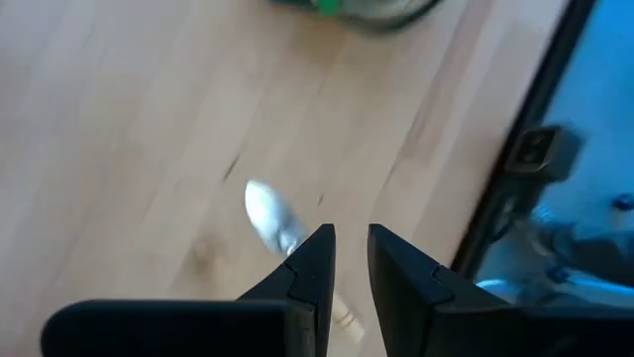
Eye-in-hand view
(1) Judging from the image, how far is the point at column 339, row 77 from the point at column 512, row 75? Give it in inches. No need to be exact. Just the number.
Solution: 7
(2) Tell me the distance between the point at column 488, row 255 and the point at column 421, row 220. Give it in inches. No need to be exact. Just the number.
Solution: 3
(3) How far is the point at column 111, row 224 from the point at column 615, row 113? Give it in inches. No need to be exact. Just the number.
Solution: 20
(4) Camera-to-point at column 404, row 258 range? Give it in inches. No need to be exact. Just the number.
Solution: 3
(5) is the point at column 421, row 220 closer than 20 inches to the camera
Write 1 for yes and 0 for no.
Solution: 1
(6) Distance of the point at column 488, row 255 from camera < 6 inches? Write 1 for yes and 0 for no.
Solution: 0
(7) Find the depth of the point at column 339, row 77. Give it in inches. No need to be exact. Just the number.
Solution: 12
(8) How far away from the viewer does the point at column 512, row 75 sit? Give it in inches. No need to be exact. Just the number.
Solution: 13
